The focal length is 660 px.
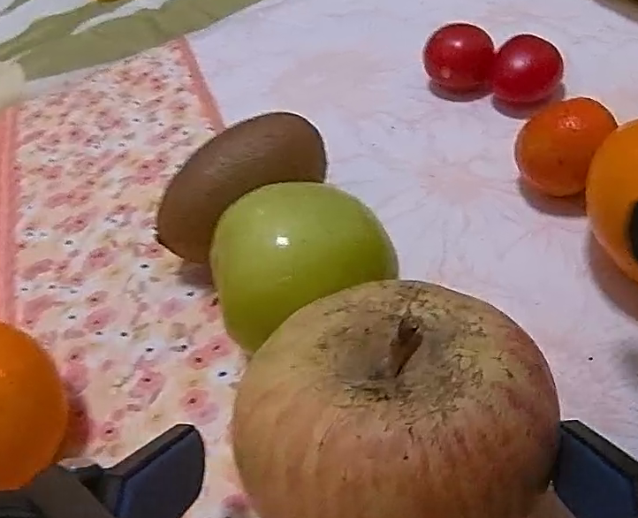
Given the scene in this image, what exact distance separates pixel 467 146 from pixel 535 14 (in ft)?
0.379

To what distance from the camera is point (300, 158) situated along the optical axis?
0.215m

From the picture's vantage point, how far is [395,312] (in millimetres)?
141

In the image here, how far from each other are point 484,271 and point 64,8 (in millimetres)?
845

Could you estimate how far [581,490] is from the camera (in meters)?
0.115

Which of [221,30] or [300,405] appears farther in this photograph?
[221,30]

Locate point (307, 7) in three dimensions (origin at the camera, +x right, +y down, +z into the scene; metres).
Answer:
(-0.008, -0.144, 0.358)

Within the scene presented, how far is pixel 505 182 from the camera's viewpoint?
0.237 m

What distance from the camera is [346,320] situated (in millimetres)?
141

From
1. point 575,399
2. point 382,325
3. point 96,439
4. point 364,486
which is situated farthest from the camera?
point 96,439

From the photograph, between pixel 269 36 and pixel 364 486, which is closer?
pixel 364 486

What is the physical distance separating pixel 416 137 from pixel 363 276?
0.104 m

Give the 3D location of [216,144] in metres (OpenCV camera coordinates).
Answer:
(-0.034, -0.038, 0.215)

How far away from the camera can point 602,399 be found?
17.3 cm

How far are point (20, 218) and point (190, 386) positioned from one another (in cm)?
13.7

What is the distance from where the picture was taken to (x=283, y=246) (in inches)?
6.87

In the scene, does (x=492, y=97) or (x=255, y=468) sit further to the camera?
(x=492, y=97)

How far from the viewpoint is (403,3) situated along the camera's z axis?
342mm

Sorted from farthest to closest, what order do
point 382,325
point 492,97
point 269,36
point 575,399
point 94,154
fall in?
point 269,36 > point 94,154 > point 492,97 > point 575,399 > point 382,325

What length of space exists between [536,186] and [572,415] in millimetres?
86

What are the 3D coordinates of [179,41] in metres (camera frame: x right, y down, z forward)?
(-0.081, -0.125, 0.361)

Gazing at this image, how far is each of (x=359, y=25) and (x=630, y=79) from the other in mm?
143

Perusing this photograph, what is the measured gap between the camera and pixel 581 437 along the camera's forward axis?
120 mm
